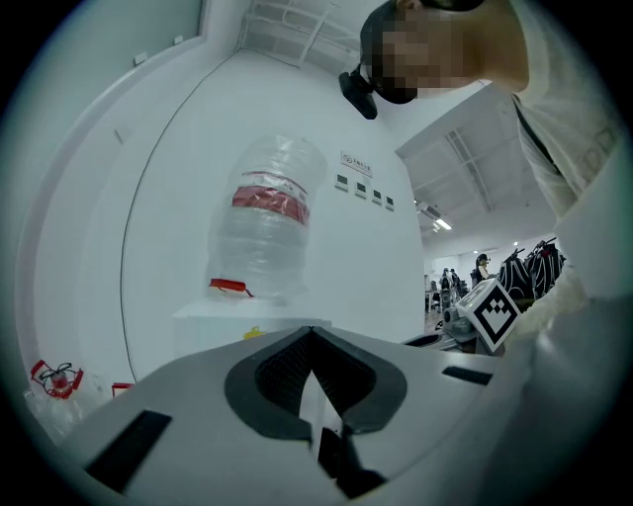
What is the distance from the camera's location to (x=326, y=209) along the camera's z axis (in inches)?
28.32

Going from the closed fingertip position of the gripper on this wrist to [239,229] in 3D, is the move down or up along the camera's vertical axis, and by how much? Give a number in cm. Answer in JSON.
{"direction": "up", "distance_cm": 10.3}

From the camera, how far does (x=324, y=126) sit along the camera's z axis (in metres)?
0.853

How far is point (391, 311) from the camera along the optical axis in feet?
2.602

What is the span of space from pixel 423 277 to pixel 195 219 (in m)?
1.454

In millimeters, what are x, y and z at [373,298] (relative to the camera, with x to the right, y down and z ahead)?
(302, 246, 747)

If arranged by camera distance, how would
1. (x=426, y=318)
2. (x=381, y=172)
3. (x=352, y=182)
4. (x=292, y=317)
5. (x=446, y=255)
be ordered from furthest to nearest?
(x=446, y=255)
(x=426, y=318)
(x=381, y=172)
(x=352, y=182)
(x=292, y=317)

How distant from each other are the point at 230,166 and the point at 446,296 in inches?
258.03

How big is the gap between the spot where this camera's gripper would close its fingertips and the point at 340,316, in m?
0.592

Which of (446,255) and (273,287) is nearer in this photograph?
(273,287)

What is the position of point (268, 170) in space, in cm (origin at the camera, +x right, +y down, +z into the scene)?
(-11.9, -20.5, 33.3)

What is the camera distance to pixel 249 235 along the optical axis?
0.975ft

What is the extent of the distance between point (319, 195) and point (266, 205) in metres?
0.458

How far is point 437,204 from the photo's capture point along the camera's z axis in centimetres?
404.1

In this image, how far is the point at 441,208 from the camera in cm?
421.1

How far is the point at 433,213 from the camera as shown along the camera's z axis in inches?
141.16

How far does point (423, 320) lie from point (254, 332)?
1.242 metres

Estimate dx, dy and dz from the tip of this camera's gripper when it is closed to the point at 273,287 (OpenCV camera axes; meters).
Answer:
(-0.103, 0.023, 0.209)

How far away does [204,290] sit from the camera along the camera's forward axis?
42.6 centimetres

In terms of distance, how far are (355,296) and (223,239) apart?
2.013ft

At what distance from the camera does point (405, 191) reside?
3.736 ft

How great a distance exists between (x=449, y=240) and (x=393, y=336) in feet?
22.400

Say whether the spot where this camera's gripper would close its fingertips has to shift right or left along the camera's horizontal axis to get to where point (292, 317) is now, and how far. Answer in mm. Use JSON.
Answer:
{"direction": "left", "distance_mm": 54}

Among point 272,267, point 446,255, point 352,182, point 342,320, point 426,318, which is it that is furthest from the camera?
point 446,255

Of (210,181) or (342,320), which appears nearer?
(210,181)

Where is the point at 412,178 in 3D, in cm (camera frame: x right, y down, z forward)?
(245.5, -190.3, 318.1)

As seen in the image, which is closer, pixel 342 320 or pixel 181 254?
pixel 181 254
